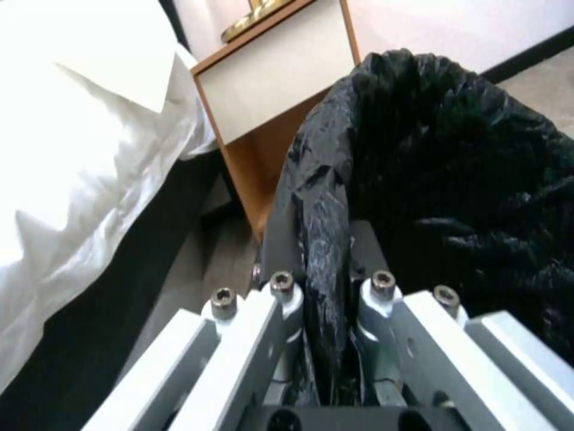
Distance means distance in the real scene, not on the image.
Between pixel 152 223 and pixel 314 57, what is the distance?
1.518ft

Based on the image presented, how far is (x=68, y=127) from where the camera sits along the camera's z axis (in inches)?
14.55

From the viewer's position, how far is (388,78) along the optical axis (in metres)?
0.168

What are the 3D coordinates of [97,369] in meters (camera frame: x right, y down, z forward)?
(-0.257, 0.157, 0.391)

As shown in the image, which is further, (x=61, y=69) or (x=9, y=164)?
(x=61, y=69)

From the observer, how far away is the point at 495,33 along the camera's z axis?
37.56 inches

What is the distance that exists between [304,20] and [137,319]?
0.583 metres

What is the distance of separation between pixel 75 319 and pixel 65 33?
11.32 inches

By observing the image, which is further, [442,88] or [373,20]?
[373,20]

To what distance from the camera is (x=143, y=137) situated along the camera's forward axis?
1.663ft

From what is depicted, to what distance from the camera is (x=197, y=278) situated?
33.80 inches

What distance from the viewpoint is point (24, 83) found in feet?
1.101

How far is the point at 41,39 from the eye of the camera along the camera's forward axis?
0.377m

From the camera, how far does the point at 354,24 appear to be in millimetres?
971

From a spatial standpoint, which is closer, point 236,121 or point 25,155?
point 25,155

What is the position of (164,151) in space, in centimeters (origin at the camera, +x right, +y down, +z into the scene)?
(-23.9, -9.1, 56.6)

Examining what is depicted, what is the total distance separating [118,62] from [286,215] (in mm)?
431

